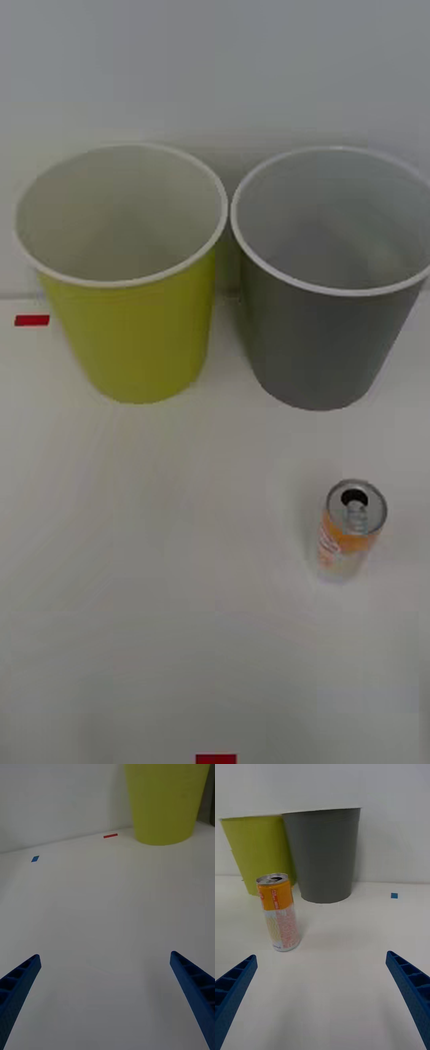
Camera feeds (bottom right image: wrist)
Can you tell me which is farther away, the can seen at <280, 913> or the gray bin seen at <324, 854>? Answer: gray bin
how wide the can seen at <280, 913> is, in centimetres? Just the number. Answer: 4.9
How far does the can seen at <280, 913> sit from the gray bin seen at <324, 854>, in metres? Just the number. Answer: 0.202
